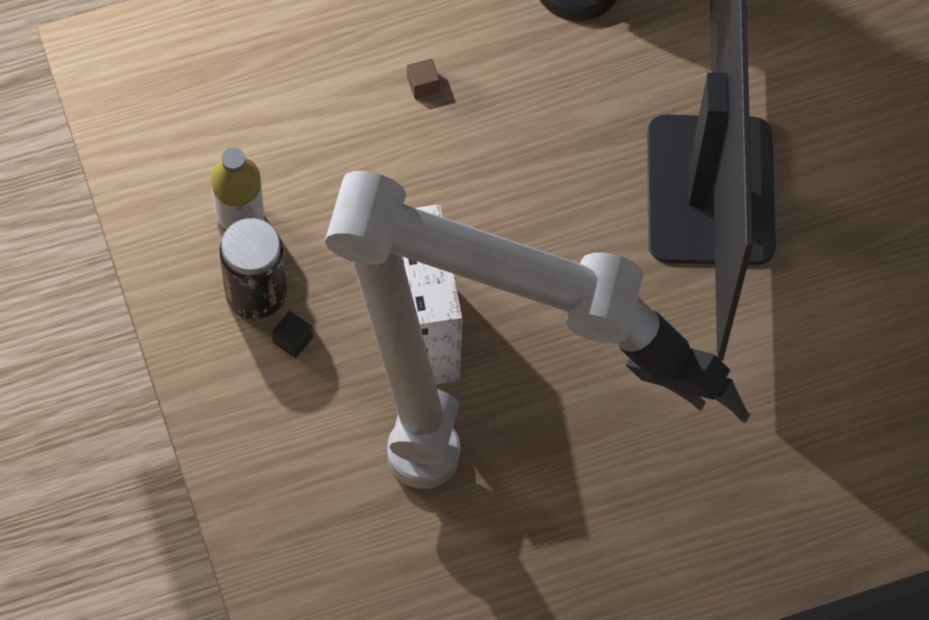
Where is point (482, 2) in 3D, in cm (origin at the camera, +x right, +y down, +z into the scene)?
(2.5, -42.6, 405.9)

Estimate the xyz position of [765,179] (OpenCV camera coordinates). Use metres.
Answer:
(0.405, -0.176, 3.945)

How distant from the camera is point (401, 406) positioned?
357.8 centimetres

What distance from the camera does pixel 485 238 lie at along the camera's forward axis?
125.90 inches

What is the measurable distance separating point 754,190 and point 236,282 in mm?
717

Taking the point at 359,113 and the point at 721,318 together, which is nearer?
the point at 721,318

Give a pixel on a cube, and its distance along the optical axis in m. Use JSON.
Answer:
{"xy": [292, 334], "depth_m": 3.808}

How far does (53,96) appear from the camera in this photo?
5.045m

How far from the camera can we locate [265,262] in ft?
12.222

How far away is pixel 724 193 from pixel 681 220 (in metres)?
0.209

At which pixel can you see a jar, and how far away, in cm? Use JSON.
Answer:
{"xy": [253, 268], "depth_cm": 372.2}

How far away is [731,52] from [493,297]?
0.472 meters

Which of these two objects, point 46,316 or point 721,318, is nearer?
point 721,318

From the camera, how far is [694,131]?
3973 mm

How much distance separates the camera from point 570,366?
12.594 feet

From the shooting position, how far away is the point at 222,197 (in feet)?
12.413

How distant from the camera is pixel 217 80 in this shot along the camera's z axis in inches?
157.52

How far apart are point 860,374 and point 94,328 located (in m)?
1.532

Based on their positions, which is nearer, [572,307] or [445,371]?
[572,307]
